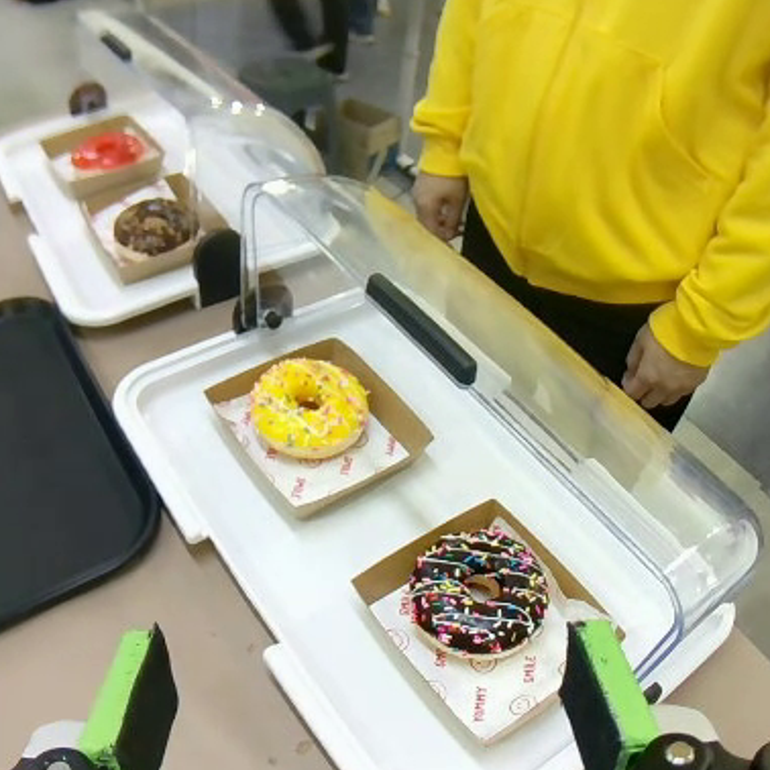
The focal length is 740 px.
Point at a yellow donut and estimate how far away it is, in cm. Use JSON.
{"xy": [306, 404], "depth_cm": 58.6}
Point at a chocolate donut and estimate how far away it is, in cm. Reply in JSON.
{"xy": [153, 229], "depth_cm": 73.2}
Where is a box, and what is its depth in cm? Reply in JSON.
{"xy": [306, 485], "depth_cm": 55.4}
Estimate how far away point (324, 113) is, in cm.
240.3
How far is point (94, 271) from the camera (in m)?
0.711
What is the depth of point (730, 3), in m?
0.461
